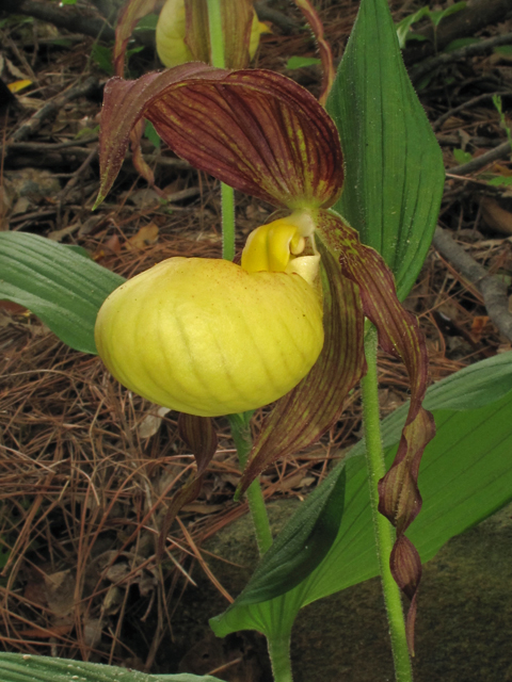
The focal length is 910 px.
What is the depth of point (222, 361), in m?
0.189
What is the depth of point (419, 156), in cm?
20.8
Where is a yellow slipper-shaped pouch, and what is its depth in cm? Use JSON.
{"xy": [210, 335], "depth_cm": 18.8}
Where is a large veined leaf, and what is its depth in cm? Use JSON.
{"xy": [300, 542], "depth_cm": 21.3}
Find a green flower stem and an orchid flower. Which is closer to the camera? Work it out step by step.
Green flower stem: pixel (255, 486), depth ~ 25.7 cm
Orchid flower: pixel (353, 276), depth ~ 20.9 cm
Depths: 20.9 < 25.7
Closer to the camera: orchid flower
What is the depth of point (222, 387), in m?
0.191
